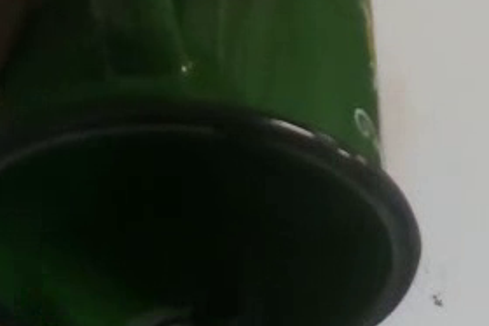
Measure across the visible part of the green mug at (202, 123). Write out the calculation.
Physical span: about 8.1 cm
Edges: (18, 43), (411, 215)
Span in the image = sqrt((411 - 18)^2 + (215 - 43)^2) = 429 px
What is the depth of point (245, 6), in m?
0.194
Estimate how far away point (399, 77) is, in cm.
56.4
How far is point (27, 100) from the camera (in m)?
0.187
